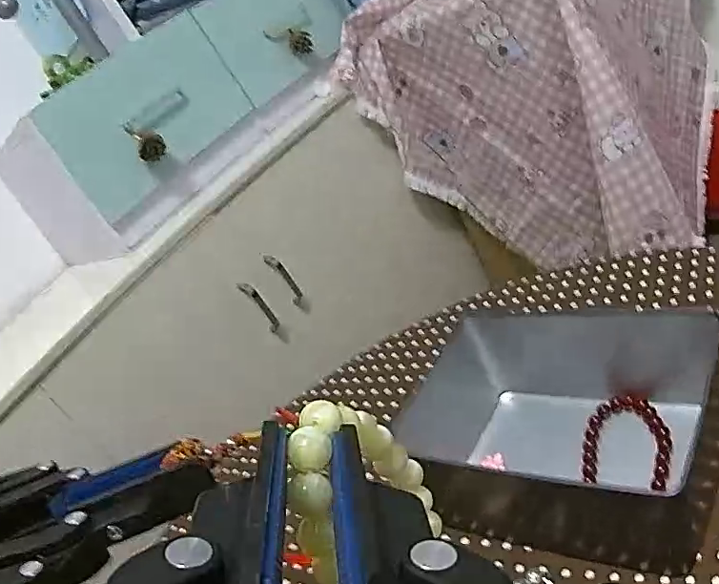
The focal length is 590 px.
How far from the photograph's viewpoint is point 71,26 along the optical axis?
0.87 m

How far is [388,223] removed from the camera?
1.18 metres

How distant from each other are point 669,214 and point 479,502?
827 mm

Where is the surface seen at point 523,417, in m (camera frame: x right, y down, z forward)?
(0.094, 0.071, 0.324)

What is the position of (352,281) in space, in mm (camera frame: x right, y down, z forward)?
(-13, -21, 1115)

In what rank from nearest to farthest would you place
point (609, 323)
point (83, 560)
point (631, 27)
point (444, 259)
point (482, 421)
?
point (83, 560), point (609, 323), point (482, 421), point (631, 27), point (444, 259)

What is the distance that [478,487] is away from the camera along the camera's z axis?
9.46 inches

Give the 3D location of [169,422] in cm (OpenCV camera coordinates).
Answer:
(-28.6, 19.8, 84.7)

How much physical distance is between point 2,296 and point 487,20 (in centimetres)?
111.7

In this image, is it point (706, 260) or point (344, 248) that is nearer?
point (706, 260)

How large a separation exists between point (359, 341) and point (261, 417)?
25.6 cm

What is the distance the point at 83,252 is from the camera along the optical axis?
3.474 ft

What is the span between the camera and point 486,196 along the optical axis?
3.854 feet

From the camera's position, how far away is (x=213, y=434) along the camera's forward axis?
0.90m

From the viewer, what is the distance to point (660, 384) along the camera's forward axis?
0.27 meters

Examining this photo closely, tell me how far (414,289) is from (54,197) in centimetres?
74.0

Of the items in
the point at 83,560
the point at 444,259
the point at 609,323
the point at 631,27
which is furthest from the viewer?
the point at 444,259

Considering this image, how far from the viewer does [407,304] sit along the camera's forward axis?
1.22 m

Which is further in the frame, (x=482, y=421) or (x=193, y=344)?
(x=193, y=344)

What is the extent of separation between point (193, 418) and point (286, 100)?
0.64m

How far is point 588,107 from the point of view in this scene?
34.23 inches

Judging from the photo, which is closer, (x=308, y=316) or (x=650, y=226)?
(x=650, y=226)

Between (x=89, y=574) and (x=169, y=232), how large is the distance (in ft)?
2.57
